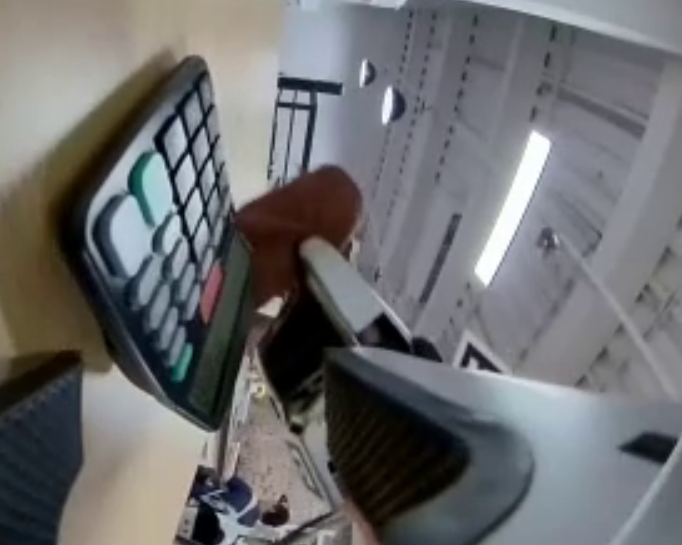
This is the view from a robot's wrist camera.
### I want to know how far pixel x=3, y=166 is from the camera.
2.0 inches.

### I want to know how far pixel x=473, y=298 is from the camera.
174.4 inches.

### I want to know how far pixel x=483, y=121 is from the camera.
163.3 inches.

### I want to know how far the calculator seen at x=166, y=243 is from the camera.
4.4 inches.

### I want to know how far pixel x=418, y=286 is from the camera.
214.0 inches.

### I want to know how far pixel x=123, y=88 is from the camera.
3.8 inches.

